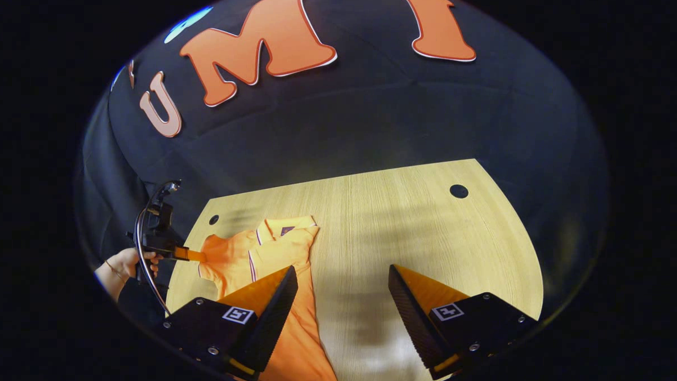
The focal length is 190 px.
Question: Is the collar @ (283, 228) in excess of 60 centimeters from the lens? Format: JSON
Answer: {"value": false}

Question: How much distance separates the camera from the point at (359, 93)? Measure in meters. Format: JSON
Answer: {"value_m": 0.343}

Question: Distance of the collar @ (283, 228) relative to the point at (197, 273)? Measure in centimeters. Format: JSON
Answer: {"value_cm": 36.6}

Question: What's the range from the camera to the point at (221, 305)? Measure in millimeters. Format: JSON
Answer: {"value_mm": 63}

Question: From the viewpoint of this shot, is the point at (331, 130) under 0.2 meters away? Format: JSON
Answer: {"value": false}

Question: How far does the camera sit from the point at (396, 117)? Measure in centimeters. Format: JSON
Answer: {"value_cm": 38.7}

